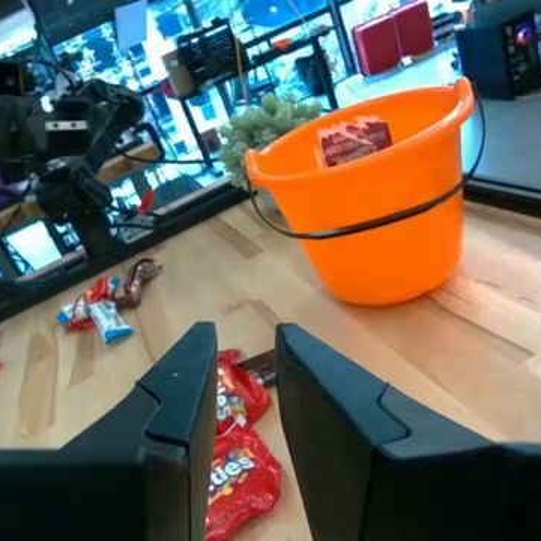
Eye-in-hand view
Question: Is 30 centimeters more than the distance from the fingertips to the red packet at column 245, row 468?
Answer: yep

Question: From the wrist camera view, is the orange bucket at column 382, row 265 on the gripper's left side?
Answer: nope

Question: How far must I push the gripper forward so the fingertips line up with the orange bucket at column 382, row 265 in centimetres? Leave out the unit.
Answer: 23.7

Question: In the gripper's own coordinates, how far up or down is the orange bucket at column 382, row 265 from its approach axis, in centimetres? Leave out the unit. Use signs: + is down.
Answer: 6.7

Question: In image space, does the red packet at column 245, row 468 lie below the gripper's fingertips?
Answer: yep

